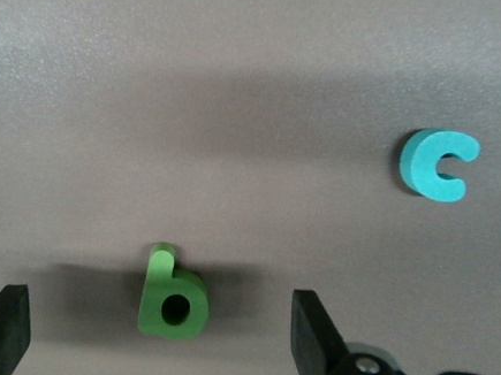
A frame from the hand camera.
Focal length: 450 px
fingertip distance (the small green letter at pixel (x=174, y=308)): 0.2 inches
